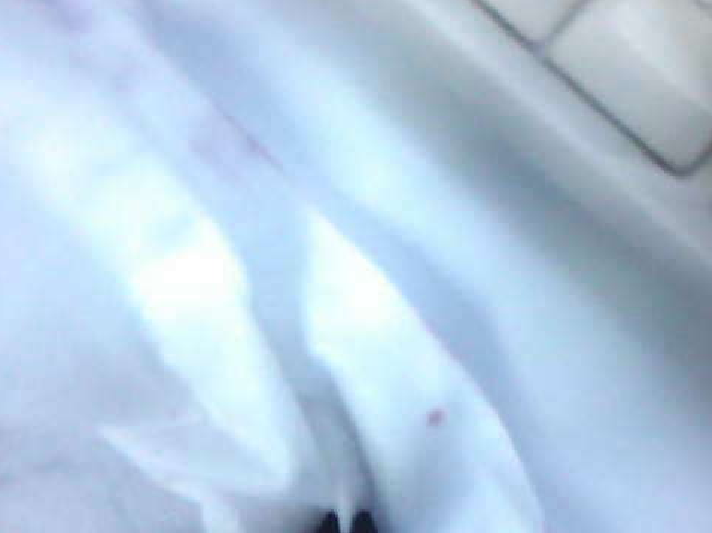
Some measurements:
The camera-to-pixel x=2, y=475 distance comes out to 11.5 centimeters.
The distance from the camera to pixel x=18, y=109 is 11.5 centimeters.
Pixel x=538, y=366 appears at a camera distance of 11.2 centimeters.
